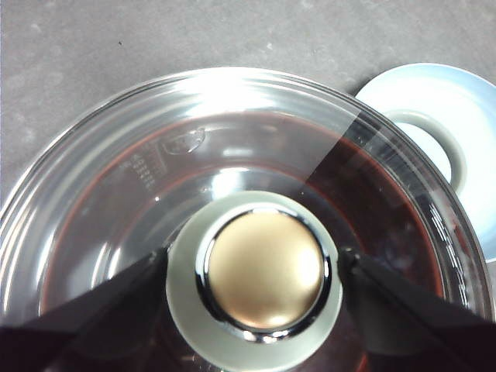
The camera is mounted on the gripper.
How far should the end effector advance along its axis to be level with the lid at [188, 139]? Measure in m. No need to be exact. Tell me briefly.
Close to 0.09m.
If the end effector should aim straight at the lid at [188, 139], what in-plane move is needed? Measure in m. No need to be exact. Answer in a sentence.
Translate 0.04m left and 0.02m up.
